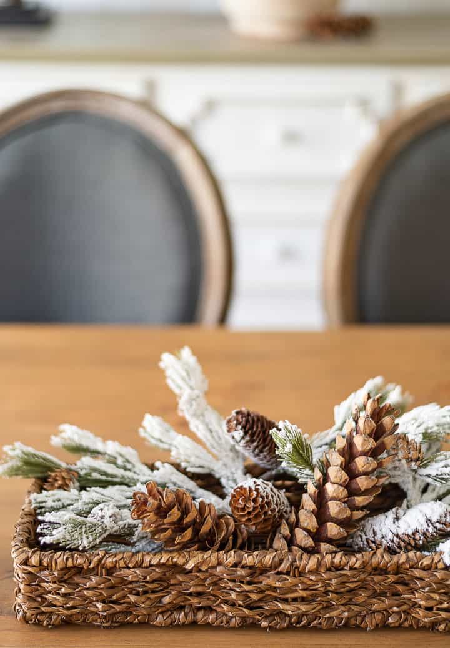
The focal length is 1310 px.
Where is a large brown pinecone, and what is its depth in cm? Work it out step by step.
Location: (344, 482)
Edges: (304, 550), (389, 405)
Size in pixels = √((389 - 304)² + (550 - 405)²) = 168 px
True size ≈ 13.6 cm
Depth = focal length × true size / size in pixels = 1310 × 13.6 / 168 = 106.0 cm
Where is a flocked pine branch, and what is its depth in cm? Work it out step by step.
Location: (203, 415)
Edges: (169, 353), (238, 482)
Size in pixels = √((238 - 169)² + (482 - 353)²) = 146 px
True size ≈ 13.3 cm
Depth = focal length × true size / size in pixels = 1310 × 13.3 / 146 = 119.3 cm
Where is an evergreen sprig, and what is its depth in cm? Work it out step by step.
Location: (294, 450)
Edges: (280, 421), (309, 480)
Size in pixels = √((309 - 280)² + (480 - 421)²) = 66 px
True size ≈ 5.4 cm
Depth = focal length × true size / size in pixels = 1310 × 5.4 / 66 = 107.2 cm
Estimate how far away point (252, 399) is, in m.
1.573
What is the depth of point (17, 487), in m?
1.316
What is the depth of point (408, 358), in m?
1.735
